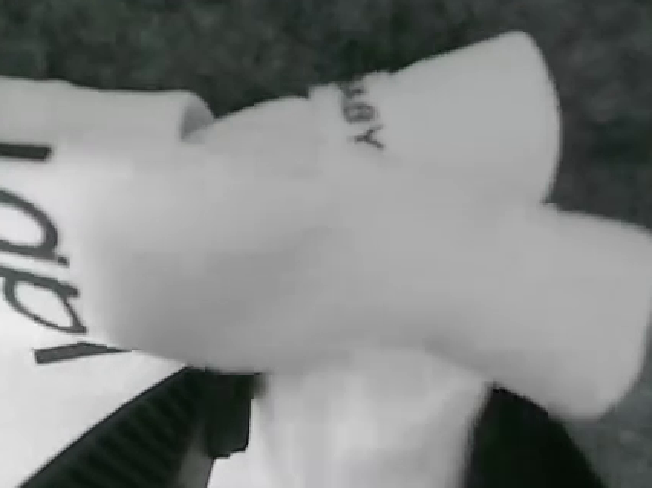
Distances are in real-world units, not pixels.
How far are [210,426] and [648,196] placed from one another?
7.9 centimetres

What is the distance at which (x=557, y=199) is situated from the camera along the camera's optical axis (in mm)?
109

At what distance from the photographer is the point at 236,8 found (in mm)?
96

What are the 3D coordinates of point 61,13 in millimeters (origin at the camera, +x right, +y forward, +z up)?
(-38, 97, 33)

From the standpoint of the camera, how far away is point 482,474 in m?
0.098

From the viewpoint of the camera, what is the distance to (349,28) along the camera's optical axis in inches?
3.89

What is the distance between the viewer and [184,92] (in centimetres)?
10.5

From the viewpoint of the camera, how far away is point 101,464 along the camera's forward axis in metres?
0.095

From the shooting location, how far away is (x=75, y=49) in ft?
0.327

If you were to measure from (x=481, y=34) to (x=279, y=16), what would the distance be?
28 millimetres

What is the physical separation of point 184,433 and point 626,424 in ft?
0.276

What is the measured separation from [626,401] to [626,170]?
47mm

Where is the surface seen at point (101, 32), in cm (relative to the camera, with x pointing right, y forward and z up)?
(-3.2, 9.8, 3.0)

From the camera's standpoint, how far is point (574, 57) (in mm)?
101

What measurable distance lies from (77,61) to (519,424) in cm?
8.7

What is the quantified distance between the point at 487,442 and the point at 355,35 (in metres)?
0.063

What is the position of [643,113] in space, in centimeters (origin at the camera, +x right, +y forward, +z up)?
(4.6, 10.5, 1.9)

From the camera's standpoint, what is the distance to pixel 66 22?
3.84 inches
